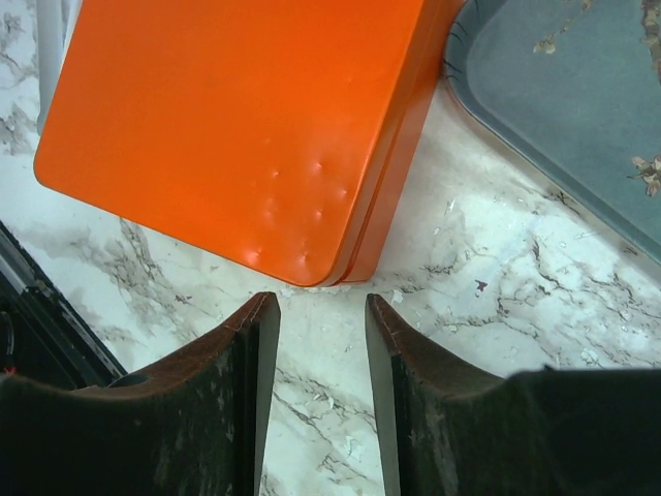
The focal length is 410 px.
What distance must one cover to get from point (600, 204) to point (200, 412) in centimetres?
20.6

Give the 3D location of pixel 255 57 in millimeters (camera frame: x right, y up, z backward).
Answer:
(-37, 92, -190)

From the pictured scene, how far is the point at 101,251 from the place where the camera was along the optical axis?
31.6 cm

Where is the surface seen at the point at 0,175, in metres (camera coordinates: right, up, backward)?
(-0.302, 0.069, -0.362)

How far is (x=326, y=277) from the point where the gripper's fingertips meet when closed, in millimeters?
24

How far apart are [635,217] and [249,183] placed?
186 millimetres

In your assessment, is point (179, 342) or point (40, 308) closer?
point (179, 342)

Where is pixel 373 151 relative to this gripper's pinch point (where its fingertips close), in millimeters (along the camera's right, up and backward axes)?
(22, 61, -20)

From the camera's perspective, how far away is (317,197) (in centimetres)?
17.5

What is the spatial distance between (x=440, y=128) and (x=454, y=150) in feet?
0.051

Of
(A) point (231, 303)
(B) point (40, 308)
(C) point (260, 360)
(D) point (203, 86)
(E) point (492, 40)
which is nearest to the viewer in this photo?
(C) point (260, 360)

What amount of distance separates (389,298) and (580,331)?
99 millimetres

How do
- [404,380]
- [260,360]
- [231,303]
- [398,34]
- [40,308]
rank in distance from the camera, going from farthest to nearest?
[40,308], [231,303], [398,34], [260,360], [404,380]

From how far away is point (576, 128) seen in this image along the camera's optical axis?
204mm

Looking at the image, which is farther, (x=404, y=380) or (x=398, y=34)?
(x=398, y=34)

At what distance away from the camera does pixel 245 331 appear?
104 mm

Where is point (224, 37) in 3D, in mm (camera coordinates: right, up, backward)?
(-54, 105, -197)

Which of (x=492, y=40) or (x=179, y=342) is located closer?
(x=492, y=40)

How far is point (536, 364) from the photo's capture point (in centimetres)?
20.9

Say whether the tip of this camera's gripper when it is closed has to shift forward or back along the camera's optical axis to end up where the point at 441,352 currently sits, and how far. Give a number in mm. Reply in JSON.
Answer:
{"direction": "back", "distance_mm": 60}

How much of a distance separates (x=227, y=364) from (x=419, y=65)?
16.2 centimetres

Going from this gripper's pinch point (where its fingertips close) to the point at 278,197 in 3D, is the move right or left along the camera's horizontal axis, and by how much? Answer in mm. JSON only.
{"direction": "left", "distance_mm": 19}

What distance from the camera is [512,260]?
216 millimetres

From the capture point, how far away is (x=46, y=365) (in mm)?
322

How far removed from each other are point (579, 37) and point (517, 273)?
0.410 ft

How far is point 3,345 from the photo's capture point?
32.7 cm

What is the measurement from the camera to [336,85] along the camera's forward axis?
6.94 inches
